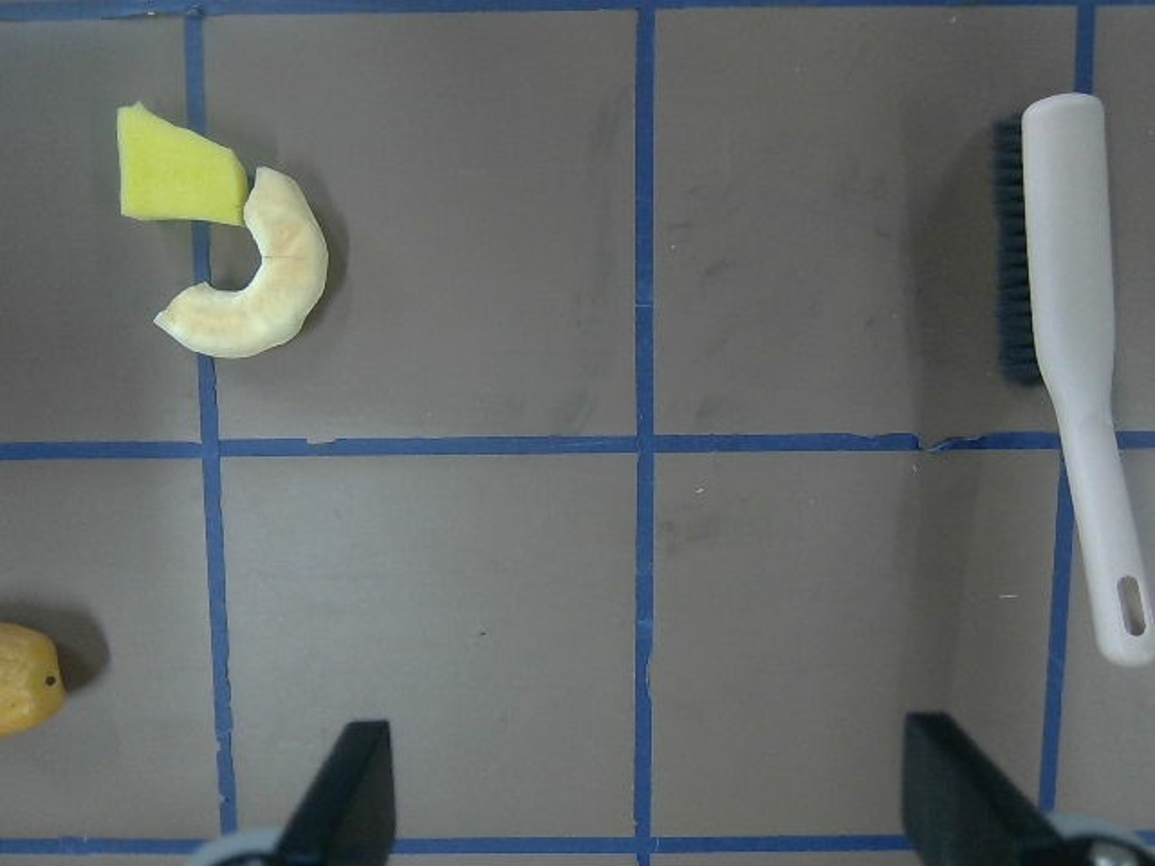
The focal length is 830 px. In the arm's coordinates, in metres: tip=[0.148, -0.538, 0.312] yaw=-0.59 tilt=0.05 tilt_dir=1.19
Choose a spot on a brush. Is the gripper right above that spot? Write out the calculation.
Brush: pixel (1056, 280)
Where the gripper would land: (610, 511)
Error right in the image ≈ 0.215 m
Error up in the image ≈ 0.119 m
Image right, in the arm's axes = (cos(yaw), sin(yaw)) = (cos(-0.59), sin(-0.59)) = (0.831, -0.556)
Image up, in the arm's axes = (-sin(yaw), cos(yaw)) = (0.556, 0.831)
Move = error right × image right + error up × image up = 0.215 × (0.831, -0.556) + 0.119 × (0.556, 0.831) = (0.245, -0.021) m
New position = tip + move = (0.148, -0.538) + (0.245, -0.021) = (0.393, -0.559) m
Length of the move = √(0.245² + (-0.021)²) = 0.246 m
Lined up (within 0.02 m)? 0.246 ≥ 0.02, so no
